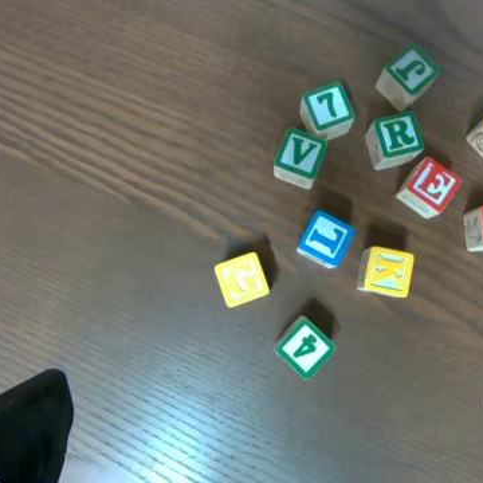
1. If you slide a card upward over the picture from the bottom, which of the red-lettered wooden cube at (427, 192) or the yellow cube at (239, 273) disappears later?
the red-lettered wooden cube
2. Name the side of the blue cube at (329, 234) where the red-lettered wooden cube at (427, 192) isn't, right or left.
left
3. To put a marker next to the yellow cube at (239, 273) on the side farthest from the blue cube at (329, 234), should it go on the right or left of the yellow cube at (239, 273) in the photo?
left
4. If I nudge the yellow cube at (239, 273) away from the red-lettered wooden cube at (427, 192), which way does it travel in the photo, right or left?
left
